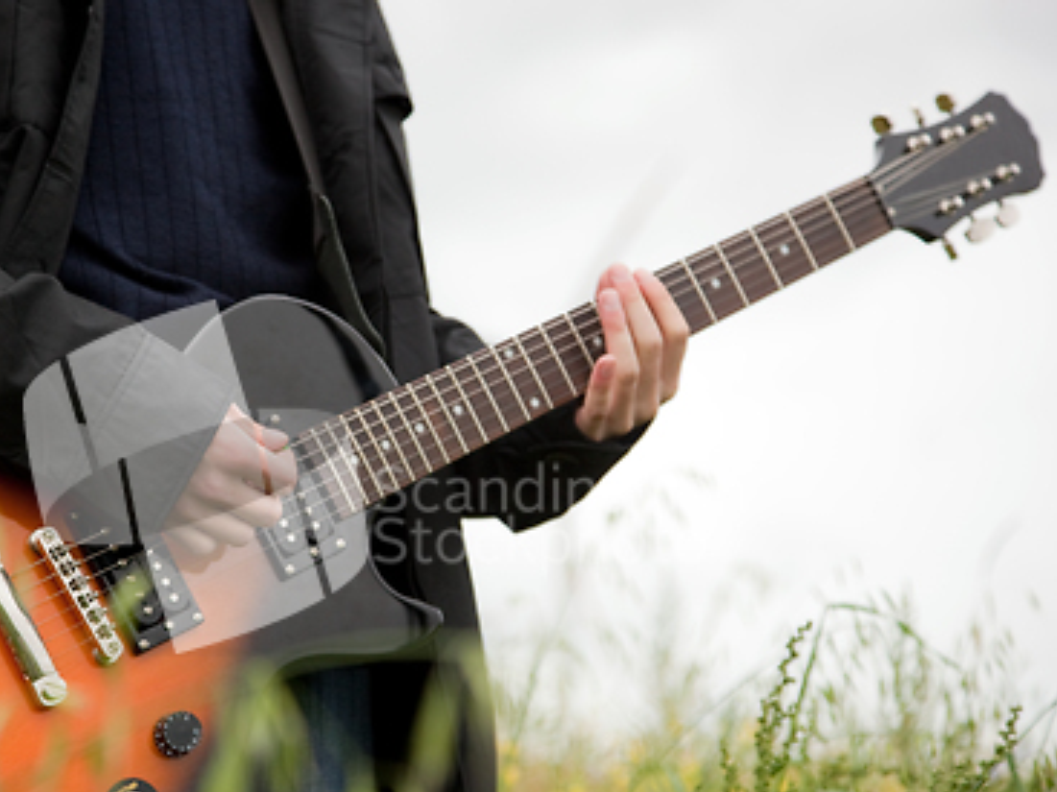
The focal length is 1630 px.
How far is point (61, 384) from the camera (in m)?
1.038
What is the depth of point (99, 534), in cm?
105.7
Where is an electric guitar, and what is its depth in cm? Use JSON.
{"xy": [148, 637], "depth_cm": 105.9}
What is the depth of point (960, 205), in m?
1.436
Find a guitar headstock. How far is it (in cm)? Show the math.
Location: (957, 168)
Opposite edges: (879, 197), (1035, 142)
Apparent span = sqrt((1035 - 879)**2 + (197 - 142)**2) = 165 px
Real span ~ 14.7 cm
Distance from the camera = focal length * real span / apparent span = 1630 * 14.7 / 165 = 145.2 cm
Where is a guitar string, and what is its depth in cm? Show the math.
Location: (511, 381)
Opposite edges: (36, 606), (934, 156)
Apparent span = sqrt((934 - 36)**2 + (606 - 156)**2) = 1004 px
Real span ~ 79.8 cm
Distance from the camera = focal length * real span / apparent span = 1630 * 79.8 / 1004 = 129.6 cm
